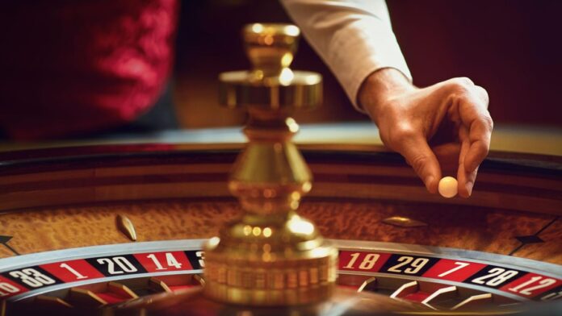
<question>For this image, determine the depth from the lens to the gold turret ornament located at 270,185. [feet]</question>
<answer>3.5 feet</answer>
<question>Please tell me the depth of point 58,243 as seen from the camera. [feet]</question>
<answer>4.6 feet</answer>
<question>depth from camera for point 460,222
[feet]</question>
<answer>4.8 feet</answer>
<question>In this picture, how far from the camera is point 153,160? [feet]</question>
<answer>5.1 feet</answer>
